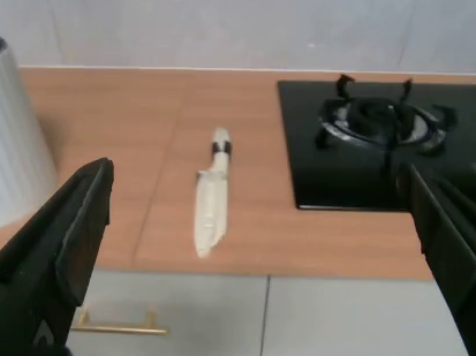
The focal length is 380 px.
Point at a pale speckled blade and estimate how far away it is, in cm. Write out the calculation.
Position in the image: (212, 192)
Edge pixels: (196, 192), (227, 193)
Size in pixels = √((227 − 196)² + (193 − 192)²) = 31 px
Actual size ≈ 4.1 cm
Depth = focal length × actual size / size in pixels = 380 × 4.1 / 31 = 50.3 cm
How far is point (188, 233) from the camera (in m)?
0.455
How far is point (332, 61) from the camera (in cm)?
88.9
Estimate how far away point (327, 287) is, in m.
0.448
